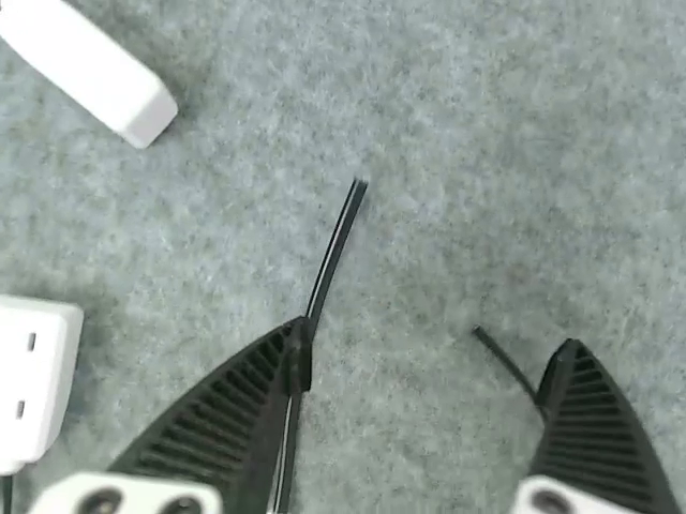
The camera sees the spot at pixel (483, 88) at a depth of 19.8 cm.
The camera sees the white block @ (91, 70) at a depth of 14.4 cm.
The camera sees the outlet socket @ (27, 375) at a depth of 15.5 cm.
